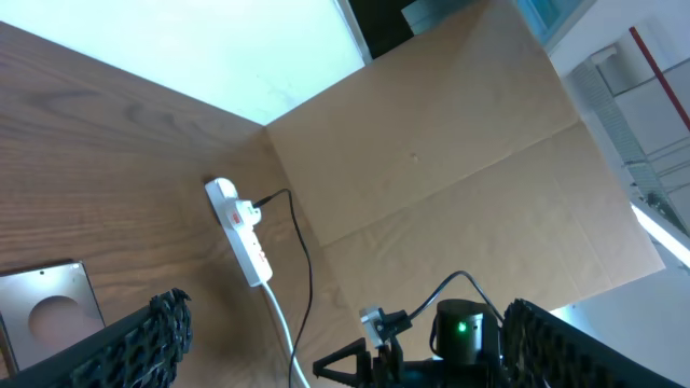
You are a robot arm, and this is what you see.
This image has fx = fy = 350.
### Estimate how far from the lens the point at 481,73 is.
Estimated at 91.2 centimeters.

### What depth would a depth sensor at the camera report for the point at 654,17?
I'd estimate 225.4 centimeters.

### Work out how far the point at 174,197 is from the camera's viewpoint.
54.7 centimeters, roughly.

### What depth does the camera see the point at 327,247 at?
104.8 centimeters from the camera.

